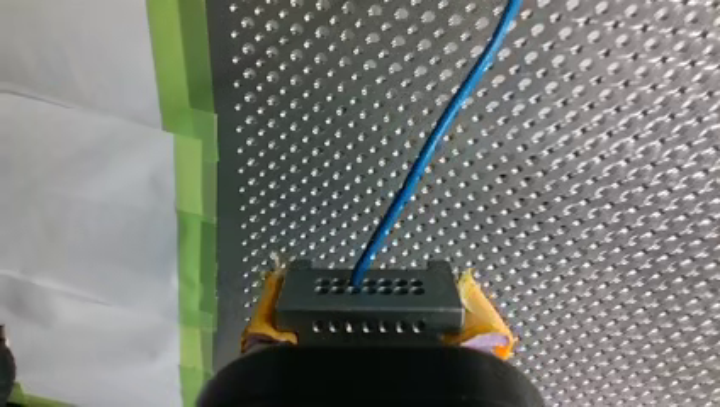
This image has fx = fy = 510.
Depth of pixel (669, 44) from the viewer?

36.3cm.

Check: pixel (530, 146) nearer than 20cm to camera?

No.

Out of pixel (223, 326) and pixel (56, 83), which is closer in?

Pixel (56, 83).

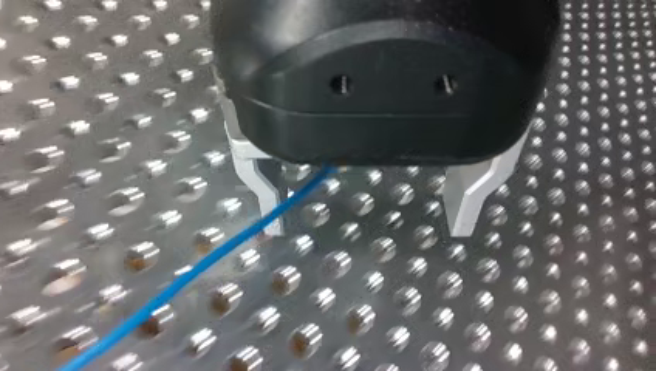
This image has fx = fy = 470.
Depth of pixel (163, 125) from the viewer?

16.8cm.

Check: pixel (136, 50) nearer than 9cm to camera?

No.

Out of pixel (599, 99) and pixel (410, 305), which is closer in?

Pixel (410, 305).

